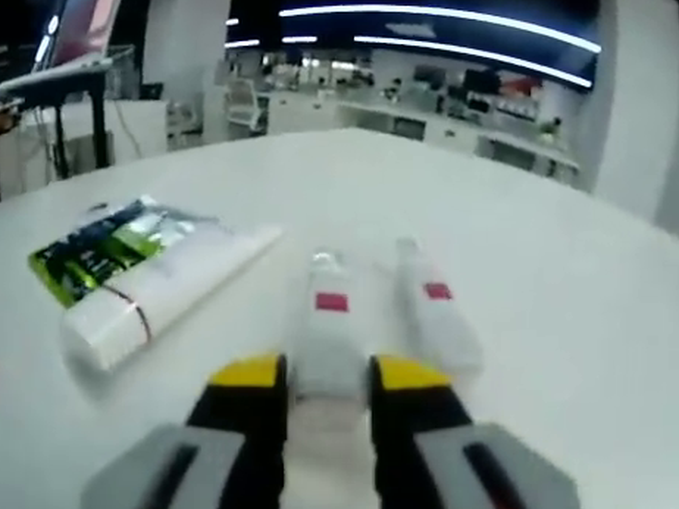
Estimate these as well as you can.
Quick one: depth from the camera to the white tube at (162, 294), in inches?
5.8 inches.

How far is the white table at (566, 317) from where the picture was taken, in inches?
7.8 inches.

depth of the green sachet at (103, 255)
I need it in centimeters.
19.3 centimeters.

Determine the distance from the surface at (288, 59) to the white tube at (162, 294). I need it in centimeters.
553.0 centimeters.

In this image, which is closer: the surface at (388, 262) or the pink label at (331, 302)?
The pink label at (331, 302).

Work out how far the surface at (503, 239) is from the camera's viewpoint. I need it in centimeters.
31.6 centimeters.

